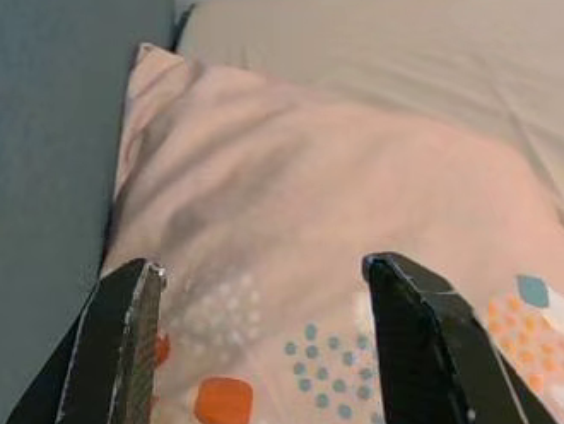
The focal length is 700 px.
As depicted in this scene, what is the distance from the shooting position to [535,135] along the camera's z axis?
75.3cm

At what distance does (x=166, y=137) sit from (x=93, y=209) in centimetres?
9.2

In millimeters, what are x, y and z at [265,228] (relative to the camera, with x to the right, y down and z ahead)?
(-11, 10, 437)

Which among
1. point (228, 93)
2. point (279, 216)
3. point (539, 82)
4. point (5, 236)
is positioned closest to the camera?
point (5, 236)

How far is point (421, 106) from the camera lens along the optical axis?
793 millimetres

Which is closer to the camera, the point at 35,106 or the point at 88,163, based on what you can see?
the point at 35,106

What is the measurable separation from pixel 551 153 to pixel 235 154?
38.9cm

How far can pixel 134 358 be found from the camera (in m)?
0.09

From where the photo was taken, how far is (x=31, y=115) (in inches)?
12.23

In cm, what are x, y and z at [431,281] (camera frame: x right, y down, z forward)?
(2.1, 1.0, 10.0)

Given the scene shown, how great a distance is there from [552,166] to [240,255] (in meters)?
0.42

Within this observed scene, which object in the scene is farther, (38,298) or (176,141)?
(176,141)

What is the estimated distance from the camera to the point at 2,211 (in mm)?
276

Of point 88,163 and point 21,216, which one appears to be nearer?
point 21,216

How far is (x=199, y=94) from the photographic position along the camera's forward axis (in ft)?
1.75

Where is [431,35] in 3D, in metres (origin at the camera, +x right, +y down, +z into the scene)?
(0.181, -0.216, 0.878)

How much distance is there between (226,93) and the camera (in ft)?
1.77

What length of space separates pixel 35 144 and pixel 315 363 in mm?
185

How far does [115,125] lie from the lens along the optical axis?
504 mm

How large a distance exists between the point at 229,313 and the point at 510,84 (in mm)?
541

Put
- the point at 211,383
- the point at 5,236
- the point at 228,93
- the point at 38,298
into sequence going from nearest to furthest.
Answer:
the point at 5,236, the point at 38,298, the point at 211,383, the point at 228,93

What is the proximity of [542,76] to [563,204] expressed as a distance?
0.21 meters

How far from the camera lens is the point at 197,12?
36.11 inches
